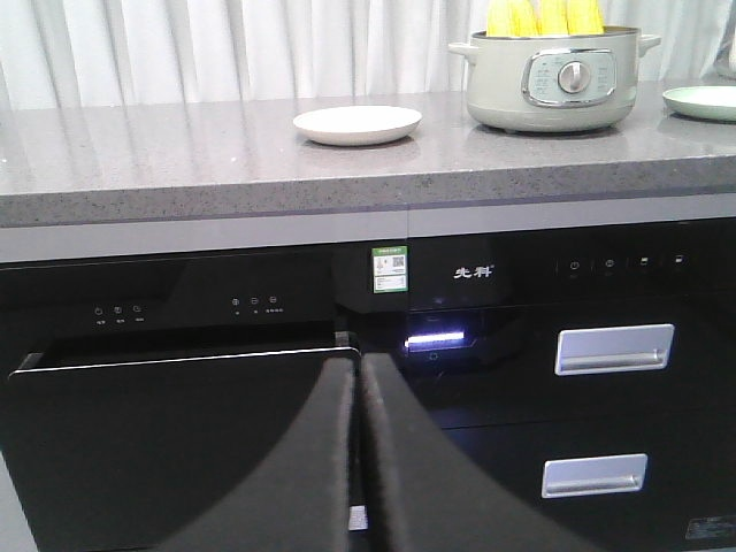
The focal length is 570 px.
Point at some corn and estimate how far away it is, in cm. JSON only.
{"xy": [581, 22], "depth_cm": 87.1}
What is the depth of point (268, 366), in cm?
75.4
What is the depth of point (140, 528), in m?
0.87
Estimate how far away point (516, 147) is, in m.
0.76
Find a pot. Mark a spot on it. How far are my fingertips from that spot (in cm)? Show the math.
Where the fingertips would meet: at (356, 394), depth ≈ 12.0 cm
Pot: at (560, 83), depth ≈ 75.4 cm
Forward = object depth - fingertip depth = 75.4 - 12.0 = 63.4 cm
Right of the fingertips ≈ 27.0 cm
Down from the fingertips ≈ -25.2 cm
Distance = √(forward² + right² + down²) = √(63.4² + 27.0² + (-25.2)²) = 73.4 cm
